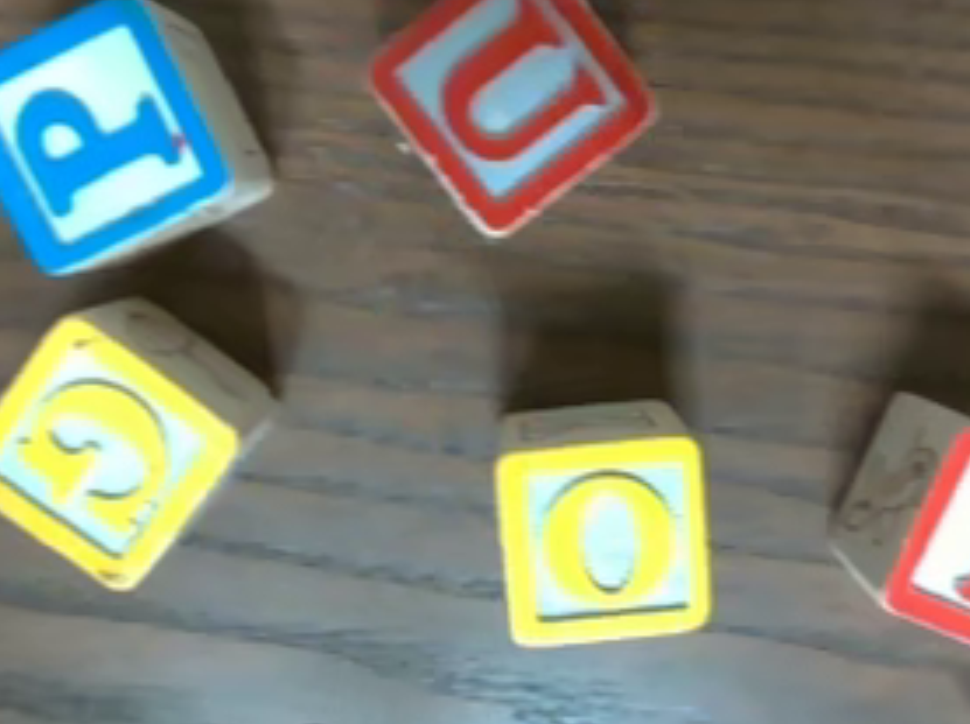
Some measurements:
In top-left-origin pixel coordinates, is the y of the big red-framed cube near (506,78) minus the y of the yellow-topped cube near (600,477) positive or negative?
=> Negative.
Using top-left origin pixel coordinates, which of the yellow-topped cube near (600,477) or the big red-framed cube near (506,78) has the minimum vertical coordinate?
=> The big red-framed cube.
